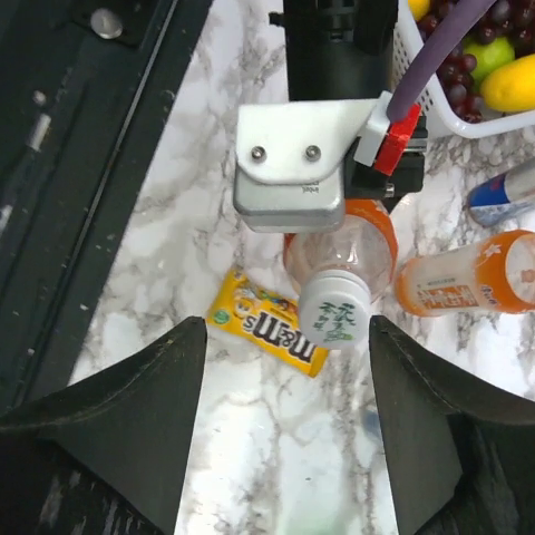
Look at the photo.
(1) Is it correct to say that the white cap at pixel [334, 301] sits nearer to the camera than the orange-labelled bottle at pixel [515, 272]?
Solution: yes
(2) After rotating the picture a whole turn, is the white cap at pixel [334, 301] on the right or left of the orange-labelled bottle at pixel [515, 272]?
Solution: left
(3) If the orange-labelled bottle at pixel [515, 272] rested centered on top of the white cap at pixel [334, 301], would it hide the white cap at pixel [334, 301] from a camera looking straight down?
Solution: yes
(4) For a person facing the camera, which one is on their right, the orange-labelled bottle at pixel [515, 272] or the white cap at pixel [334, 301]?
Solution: the white cap
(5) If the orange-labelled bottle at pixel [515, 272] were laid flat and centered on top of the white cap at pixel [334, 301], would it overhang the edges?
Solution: yes
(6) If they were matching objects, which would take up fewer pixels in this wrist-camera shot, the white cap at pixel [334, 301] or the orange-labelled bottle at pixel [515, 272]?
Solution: the orange-labelled bottle
